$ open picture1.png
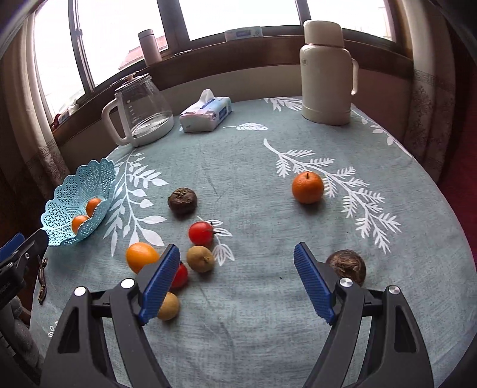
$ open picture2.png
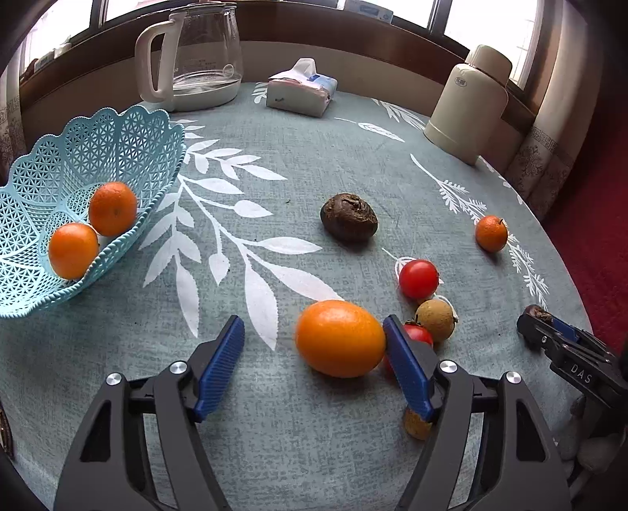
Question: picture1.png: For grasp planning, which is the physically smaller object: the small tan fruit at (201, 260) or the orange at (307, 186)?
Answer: The small tan fruit.

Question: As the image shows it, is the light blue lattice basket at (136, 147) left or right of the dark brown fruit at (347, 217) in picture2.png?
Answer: Left.

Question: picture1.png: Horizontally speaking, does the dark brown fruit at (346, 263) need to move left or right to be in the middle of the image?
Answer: Left.

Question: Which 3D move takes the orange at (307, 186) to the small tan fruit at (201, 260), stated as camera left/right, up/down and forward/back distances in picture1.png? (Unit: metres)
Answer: 0.113 meters left / 0.072 meters down / 0.030 meters back.

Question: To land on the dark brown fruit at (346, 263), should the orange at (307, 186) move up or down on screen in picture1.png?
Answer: Down.

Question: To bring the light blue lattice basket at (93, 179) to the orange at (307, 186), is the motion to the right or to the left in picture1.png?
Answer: Right.

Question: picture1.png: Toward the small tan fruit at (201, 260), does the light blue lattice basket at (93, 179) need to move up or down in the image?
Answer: Down.

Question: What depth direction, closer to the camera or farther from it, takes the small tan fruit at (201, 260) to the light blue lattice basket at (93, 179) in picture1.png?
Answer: Farther.

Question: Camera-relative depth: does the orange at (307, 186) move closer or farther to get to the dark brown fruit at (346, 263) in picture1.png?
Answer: Closer.

